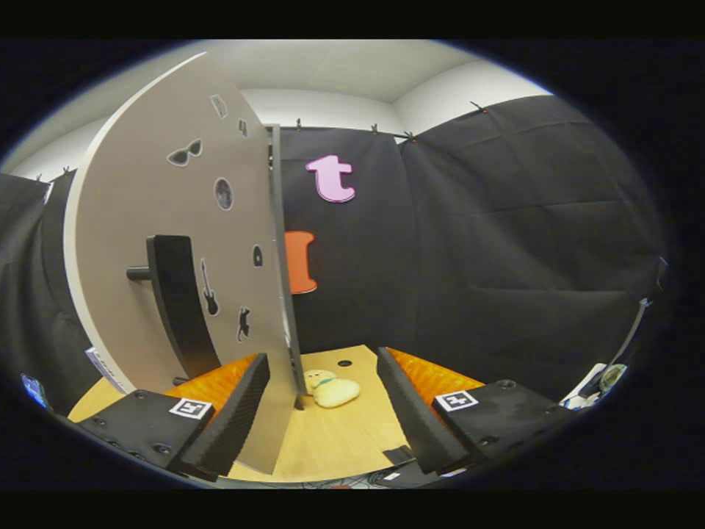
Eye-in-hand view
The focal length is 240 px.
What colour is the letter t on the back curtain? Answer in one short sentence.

The letter t is pink.

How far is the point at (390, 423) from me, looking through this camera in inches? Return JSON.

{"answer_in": 18.3}

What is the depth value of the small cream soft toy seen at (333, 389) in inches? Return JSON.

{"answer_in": 22.6}

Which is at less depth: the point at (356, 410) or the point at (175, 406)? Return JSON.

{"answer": "point at (175, 406)"}

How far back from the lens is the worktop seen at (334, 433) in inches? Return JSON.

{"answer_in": 17.0}

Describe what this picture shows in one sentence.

A two-fingered gripper faces a wooden table with a pale yellow soft toy on it, beside a grey door panel covered in stickers, with black curtains behind.

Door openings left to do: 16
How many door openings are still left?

16 door openings

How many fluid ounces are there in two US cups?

16 US fluid ounces

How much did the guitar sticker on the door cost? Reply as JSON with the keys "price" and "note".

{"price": null, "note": "The photo doesn't show what the sticker cost, so I can't tell."}

